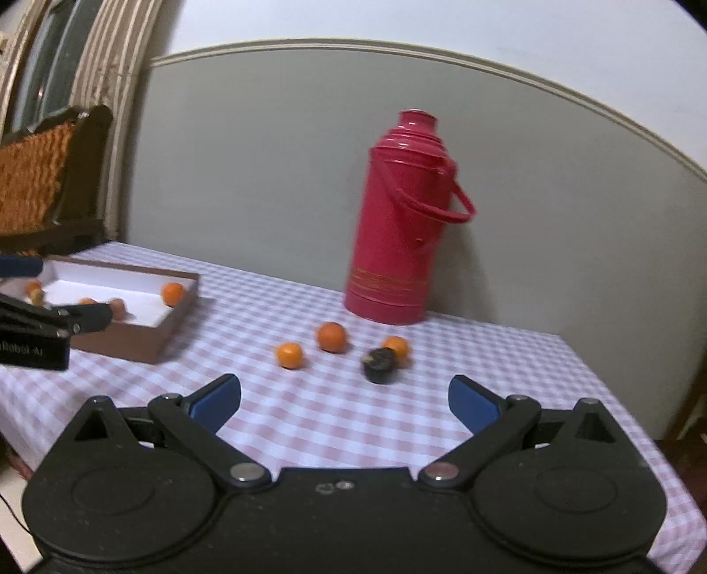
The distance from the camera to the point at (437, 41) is 547mm.
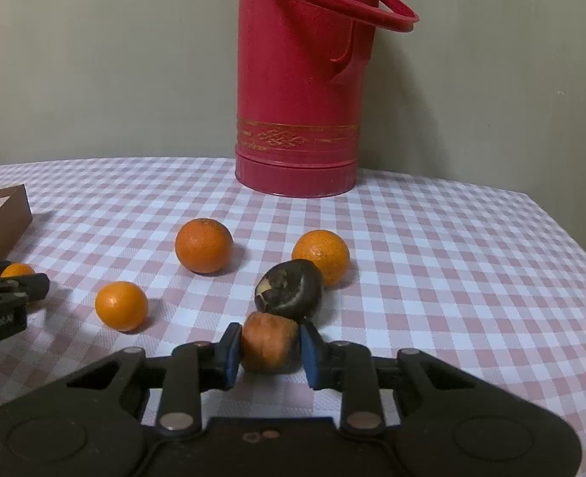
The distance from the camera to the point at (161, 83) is 432mm.
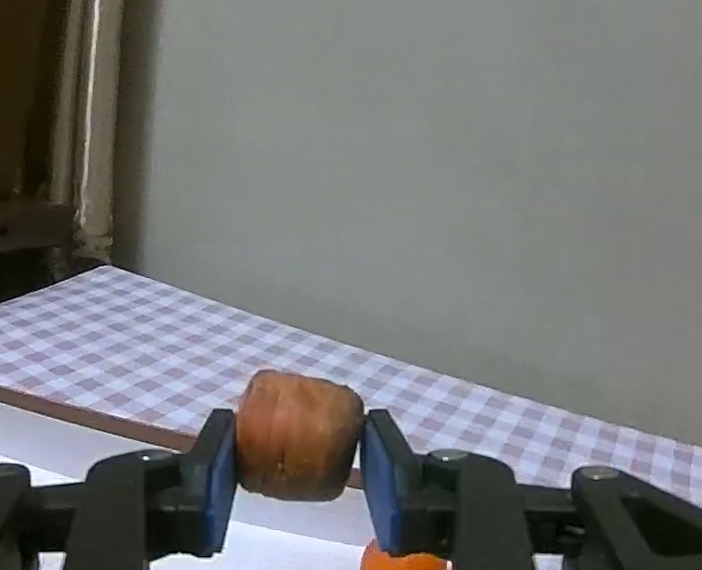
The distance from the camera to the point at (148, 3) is 678mm.
